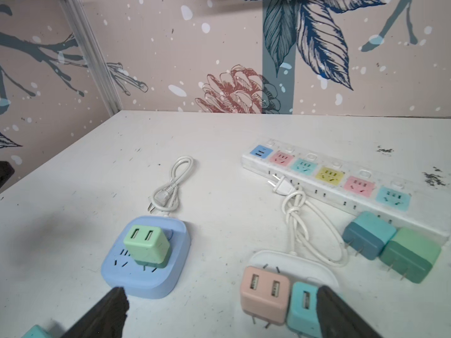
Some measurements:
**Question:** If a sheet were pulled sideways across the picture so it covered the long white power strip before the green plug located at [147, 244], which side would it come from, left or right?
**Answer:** right

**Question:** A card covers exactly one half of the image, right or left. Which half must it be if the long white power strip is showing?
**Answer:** left

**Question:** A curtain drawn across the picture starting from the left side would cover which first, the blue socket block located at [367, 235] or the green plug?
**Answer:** the green plug

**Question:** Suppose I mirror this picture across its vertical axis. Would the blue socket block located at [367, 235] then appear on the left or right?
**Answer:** left

